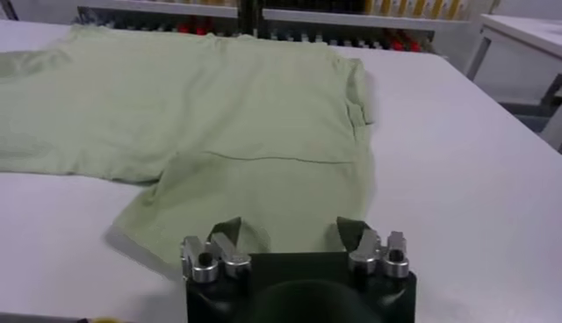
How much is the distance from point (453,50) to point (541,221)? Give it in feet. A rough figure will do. 4
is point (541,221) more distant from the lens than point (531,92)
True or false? False.
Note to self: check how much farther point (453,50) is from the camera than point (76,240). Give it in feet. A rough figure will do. 4
